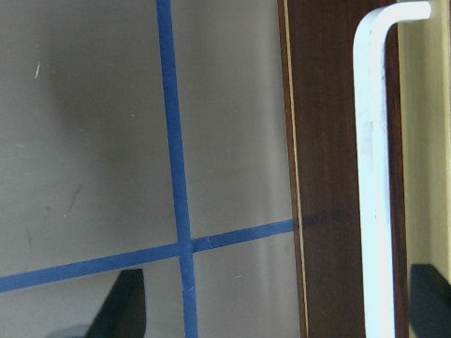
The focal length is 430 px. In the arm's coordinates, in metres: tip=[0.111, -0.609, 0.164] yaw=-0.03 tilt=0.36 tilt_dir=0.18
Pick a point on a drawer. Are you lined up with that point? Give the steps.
Drawer: pixel (331, 129)
Spot straight below the gripper: (181, 192)
Error right in the image ≈ 0.086 m
Error up in the image ≈ 0.046 m
Image right, in the arm's axes = (cos(yaw), sin(yaw)) = (cos(-0.03), sin(-0.03)) = (1.000, -0.030)
Image up, in the arm's axes = (-sin(yaw), cos(yaw)) = (0.030, 1.000)
Move = error right · image right + error up · image up = 0.086 · (1.000, -0.030) + 0.046 · (0.030, 1.000) = (0.087, 0.043) m
Goal = tip + move = (0.111, -0.609) + (0.087, 0.043) = (0.198, -0.566) m
Length of the move = √(0.087² + 0.043²) = 0.097 m
Lined up (within 0.02 m)? 0.097 ≥ 0.02, so no
